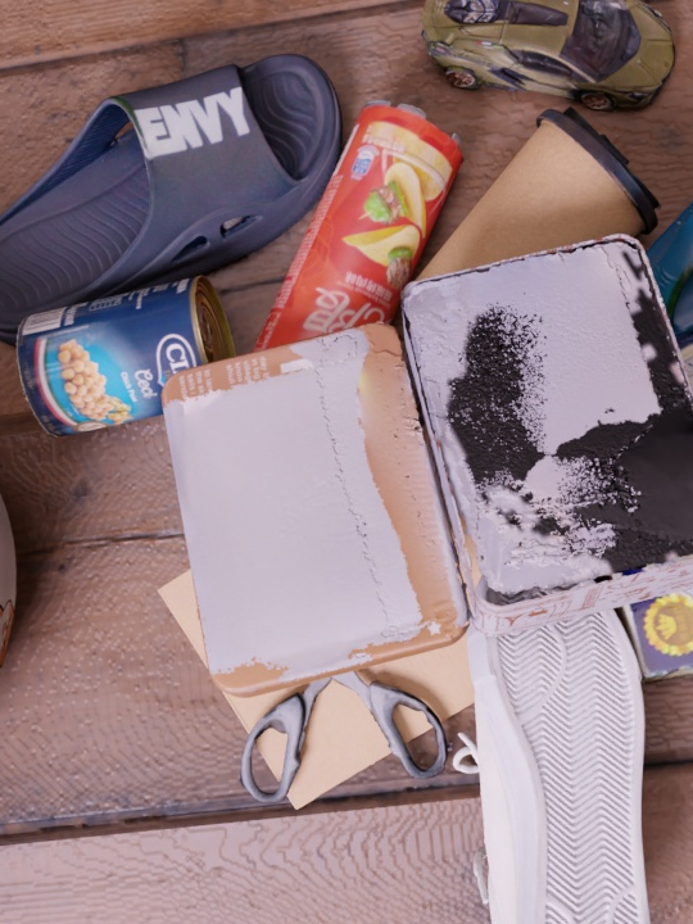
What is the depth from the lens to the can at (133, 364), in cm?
69.7
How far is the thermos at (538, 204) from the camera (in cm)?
67.9
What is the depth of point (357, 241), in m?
0.66
